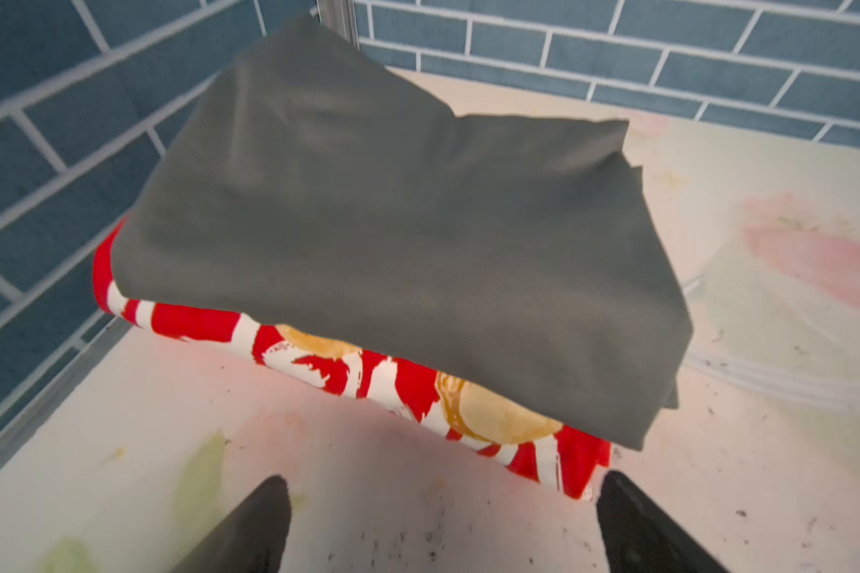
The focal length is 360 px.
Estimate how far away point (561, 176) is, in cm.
20.0
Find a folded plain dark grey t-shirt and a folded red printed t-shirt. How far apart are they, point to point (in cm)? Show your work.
Folded plain dark grey t-shirt: pixel (385, 220), depth ≈ 15.6 cm
Folded red printed t-shirt: pixel (192, 320), depth ≈ 15.6 cm
Offset in the image plane ≈ 9.3 cm
Depth offset = 15.6 − 15.6 = 0.0 cm
Distance = √(offset in the image plane² + depth offset²) = √(9.3² + 0.0²) = 9.3 cm
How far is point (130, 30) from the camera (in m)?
0.244
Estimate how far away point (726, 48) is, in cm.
37.4
